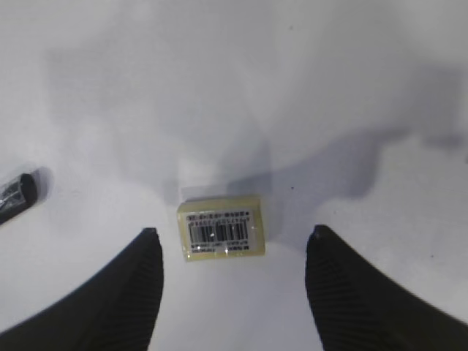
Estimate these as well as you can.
will need to grip the small yellowish eraser, how wide is it
Use millimeters. Roughly is fine. Spell it out. -> Twenty-three millimetres.
Could you tell me how long the small yellowish eraser is in the real world? Use millimeters. Roughly is fine. Spell it out. -> Thirty-three millimetres.
